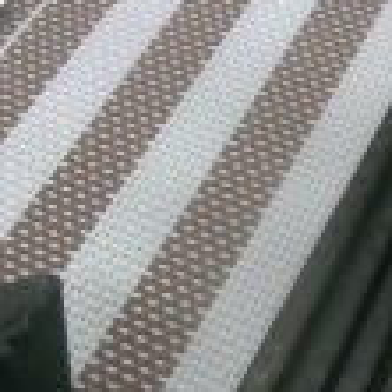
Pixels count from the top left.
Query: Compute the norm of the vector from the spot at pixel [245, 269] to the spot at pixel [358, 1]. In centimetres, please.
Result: 5.9 cm
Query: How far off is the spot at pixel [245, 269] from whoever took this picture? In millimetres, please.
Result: 114 mm
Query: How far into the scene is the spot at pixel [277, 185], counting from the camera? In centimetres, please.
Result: 12.1 cm
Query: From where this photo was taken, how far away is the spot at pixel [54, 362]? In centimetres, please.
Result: 8.5 cm
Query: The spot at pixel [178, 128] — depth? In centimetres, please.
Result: 13.0 cm
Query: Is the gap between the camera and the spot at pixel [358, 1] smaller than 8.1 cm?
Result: No
